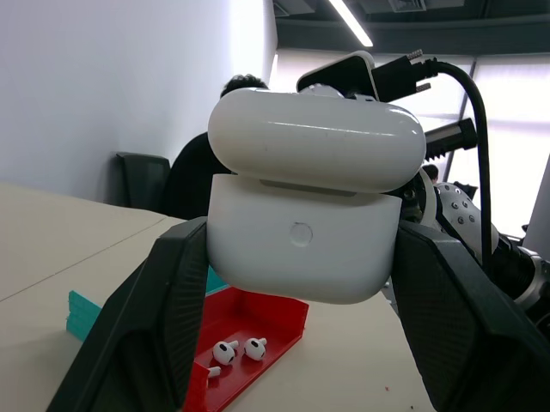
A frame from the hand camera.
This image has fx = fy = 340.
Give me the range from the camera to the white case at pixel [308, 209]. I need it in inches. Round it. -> Its depth is about 3 in.
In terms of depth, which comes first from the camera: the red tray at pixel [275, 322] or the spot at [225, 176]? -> The spot at [225, 176] is the nearer one.
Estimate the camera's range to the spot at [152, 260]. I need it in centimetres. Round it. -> Its depth is about 7 cm.
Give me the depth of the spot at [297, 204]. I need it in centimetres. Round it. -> 9 cm from the camera.
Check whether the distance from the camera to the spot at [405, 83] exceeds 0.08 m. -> yes
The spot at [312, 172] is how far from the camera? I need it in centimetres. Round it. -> 8 cm, roughly.
